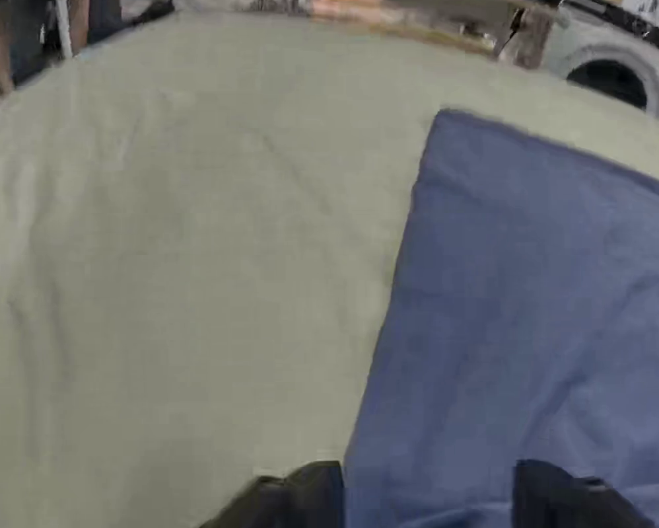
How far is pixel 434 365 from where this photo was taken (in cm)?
17.7

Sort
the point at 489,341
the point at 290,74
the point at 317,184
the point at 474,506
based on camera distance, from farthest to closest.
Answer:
the point at 290,74 > the point at 317,184 > the point at 489,341 > the point at 474,506

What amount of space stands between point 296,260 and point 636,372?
8.69 inches

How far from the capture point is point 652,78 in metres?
0.874

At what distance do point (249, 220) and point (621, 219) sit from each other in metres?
0.298

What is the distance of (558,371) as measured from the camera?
17.1cm

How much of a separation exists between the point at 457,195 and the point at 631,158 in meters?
0.311

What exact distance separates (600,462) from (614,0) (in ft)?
4.492

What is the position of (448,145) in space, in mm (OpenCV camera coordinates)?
(96, -103, 298)

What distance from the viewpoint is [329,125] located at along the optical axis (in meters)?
0.308

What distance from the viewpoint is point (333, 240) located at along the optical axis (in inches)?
8.87

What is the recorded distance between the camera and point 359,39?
1.624ft

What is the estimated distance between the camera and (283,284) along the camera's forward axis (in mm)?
206

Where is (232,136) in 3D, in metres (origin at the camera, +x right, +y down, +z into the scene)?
(-0.080, -0.101, 0.289)

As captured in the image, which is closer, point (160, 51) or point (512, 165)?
point (512, 165)

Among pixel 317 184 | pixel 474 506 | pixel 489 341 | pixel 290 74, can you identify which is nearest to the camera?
pixel 474 506

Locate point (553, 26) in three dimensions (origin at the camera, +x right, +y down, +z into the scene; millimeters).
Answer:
(676, -818, 936)

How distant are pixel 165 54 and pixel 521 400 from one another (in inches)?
20.60

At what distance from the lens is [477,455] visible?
0.146 m

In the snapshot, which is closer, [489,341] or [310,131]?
[489,341]

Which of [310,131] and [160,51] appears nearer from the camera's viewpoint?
[310,131]

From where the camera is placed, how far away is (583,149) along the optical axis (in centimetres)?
34.2

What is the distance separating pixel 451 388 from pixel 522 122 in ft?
1.090
